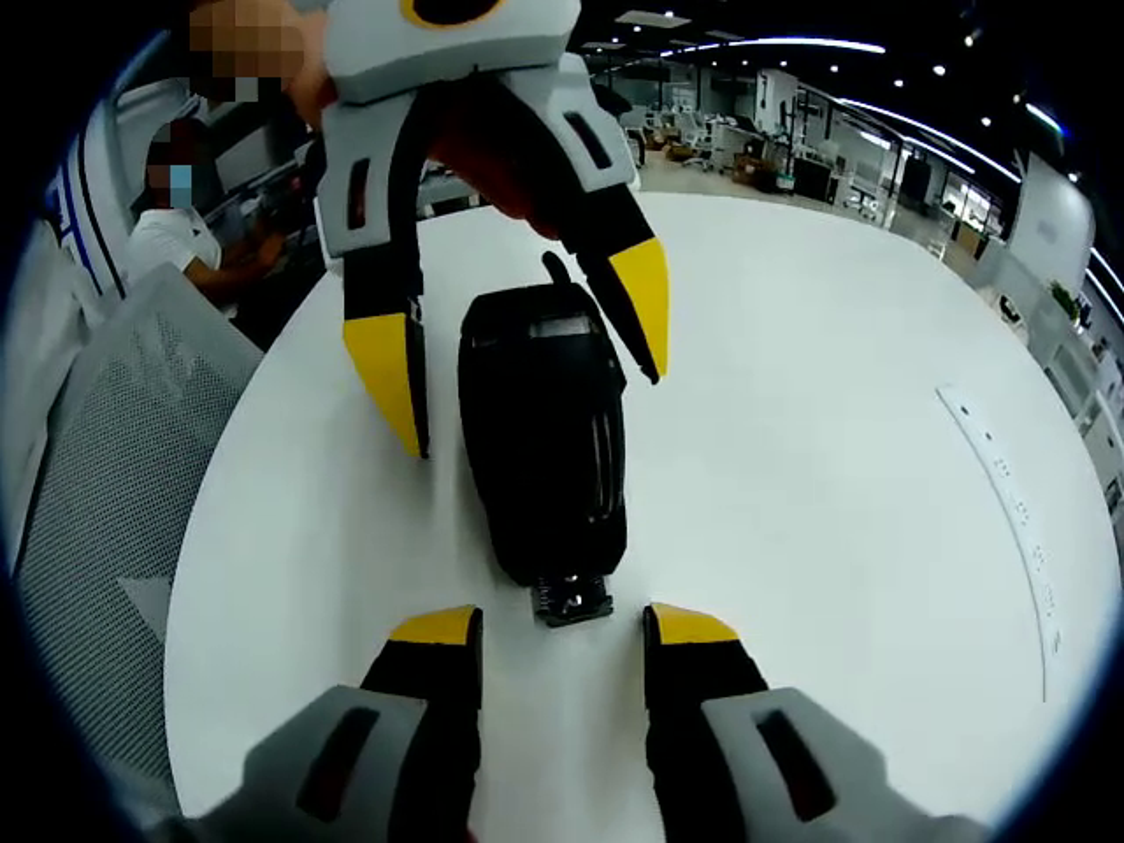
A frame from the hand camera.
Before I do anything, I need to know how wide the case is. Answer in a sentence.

A grasp on the case requires a jaw opening of about 1.7 inches.

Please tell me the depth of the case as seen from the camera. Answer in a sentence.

Measured from the camera, the case is 3.7 inches away.

